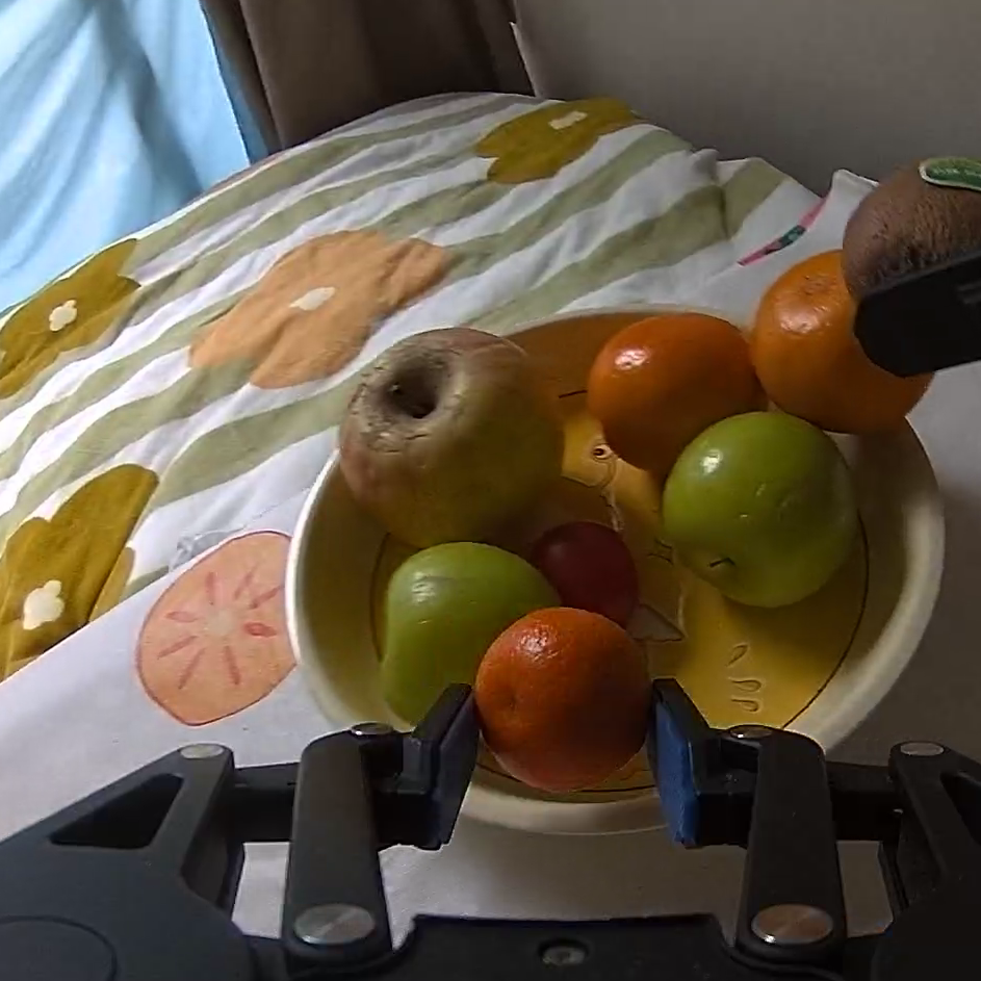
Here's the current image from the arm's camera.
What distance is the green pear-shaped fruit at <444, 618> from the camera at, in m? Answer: About 0.192 m.
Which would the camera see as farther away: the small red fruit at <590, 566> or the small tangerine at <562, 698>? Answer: The small red fruit.
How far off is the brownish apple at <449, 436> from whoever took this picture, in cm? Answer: About 22.1 cm.
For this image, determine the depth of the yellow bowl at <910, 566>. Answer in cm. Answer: About 19.9 cm.
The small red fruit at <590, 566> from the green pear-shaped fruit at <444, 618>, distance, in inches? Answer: About 2.0 in.
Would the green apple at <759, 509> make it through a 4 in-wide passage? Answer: Yes.
